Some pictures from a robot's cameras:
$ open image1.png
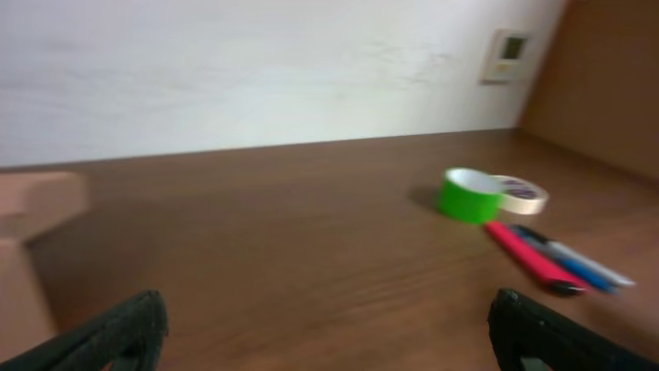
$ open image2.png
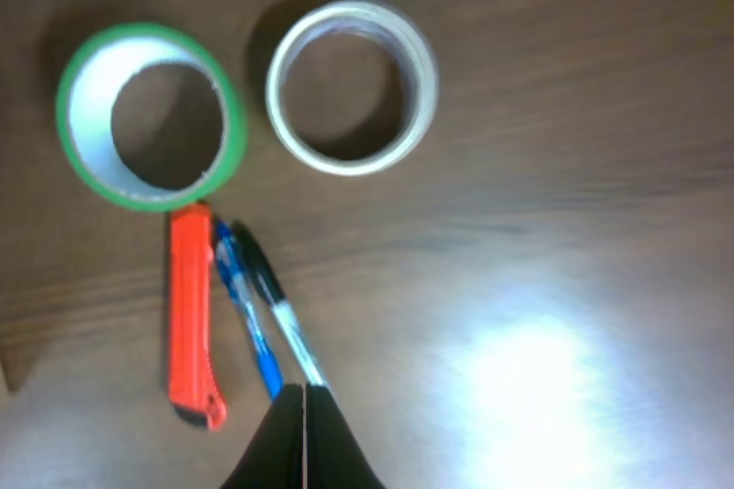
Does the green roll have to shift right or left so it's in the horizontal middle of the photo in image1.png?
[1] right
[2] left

[2] left

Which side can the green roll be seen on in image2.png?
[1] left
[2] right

[1] left

